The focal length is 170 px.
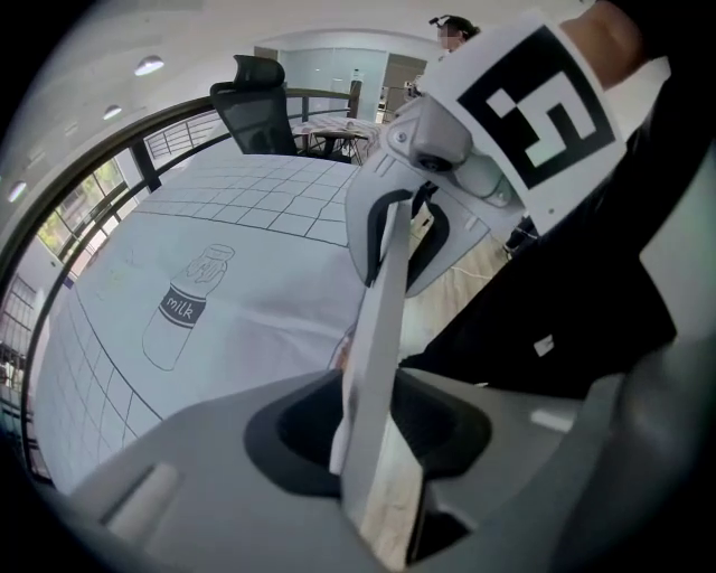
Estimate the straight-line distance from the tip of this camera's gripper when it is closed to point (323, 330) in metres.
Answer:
0.084

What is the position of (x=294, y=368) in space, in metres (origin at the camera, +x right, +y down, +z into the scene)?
(-0.067, 0.082, 0.151)

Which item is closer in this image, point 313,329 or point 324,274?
point 313,329

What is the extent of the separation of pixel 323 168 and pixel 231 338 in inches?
18.30

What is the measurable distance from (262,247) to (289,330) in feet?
0.454

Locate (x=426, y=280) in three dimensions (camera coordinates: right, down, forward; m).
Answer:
(0.055, -0.005, 0.137)

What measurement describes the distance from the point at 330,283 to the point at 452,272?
134.1 cm

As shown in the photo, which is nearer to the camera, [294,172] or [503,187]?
[503,187]

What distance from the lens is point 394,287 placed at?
0.117 metres

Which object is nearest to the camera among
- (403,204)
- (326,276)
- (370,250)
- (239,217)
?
(370,250)

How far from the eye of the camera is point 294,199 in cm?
30.4

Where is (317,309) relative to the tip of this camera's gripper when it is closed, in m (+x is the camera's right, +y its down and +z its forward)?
(-0.060, -0.027, 0.079)

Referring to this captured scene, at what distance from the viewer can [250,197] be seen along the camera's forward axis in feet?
0.970

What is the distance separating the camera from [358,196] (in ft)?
0.345

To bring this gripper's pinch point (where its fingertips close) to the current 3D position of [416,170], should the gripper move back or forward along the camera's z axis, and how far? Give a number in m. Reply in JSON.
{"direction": "back", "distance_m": 0.027}

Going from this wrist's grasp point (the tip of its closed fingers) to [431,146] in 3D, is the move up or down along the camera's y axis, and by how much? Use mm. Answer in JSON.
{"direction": "up", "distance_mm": 106}

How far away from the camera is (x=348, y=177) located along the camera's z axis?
389mm

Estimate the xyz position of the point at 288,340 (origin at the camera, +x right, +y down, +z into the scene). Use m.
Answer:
(-0.078, 0.058, 0.165)

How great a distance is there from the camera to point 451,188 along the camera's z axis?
3.26 inches

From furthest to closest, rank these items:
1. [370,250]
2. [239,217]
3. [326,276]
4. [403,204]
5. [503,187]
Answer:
[239,217]
[326,276]
[403,204]
[370,250]
[503,187]

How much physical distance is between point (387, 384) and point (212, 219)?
0.389 metres

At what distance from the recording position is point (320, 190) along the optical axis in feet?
1.099

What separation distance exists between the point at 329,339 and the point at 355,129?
1.324 m

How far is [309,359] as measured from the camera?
15.8 centimetres

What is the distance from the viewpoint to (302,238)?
9.72 inches

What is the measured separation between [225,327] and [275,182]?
0.345 meters

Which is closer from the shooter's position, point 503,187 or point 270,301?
point 503,187
